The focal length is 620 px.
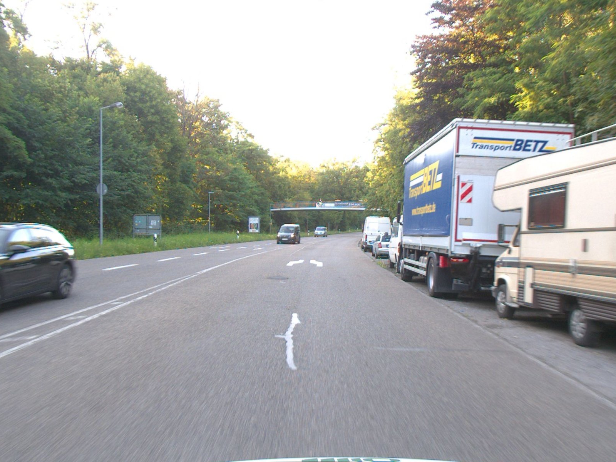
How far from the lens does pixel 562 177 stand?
9.38m

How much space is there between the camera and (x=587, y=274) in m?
8.41

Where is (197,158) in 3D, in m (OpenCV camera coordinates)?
(-14.02, -8.71, 79.03)

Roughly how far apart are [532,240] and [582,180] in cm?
174

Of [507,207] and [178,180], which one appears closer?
[507,207]

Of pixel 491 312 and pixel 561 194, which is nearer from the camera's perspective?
pixel 561 194

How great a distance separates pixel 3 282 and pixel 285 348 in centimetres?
525

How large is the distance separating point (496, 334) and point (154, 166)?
49127 millimetres

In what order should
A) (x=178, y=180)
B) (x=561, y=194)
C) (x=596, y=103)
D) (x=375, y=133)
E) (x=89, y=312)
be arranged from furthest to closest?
(x=375, y=133), (x=178, y=180), (x=596, y=103), (x=89, y=312), (x=561, y=194)

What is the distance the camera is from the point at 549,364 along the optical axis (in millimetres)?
7280

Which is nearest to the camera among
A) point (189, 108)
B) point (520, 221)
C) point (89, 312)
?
point (89, 312)

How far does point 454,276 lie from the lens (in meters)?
15.0

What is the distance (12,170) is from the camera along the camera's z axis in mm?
34492

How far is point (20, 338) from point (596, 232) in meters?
7.77

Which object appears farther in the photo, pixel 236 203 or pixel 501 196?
pixel 236 203

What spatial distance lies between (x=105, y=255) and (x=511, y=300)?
2232cm

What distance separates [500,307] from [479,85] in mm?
13527

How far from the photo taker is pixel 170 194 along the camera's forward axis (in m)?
60.7

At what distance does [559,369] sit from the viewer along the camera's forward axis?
22.8ft

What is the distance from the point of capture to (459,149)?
13337 millimetres

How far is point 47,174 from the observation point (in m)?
37.1

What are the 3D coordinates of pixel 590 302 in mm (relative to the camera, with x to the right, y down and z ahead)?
(3873, 938, 8468)

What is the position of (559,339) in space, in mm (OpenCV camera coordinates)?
(3742, 1537, 9200)
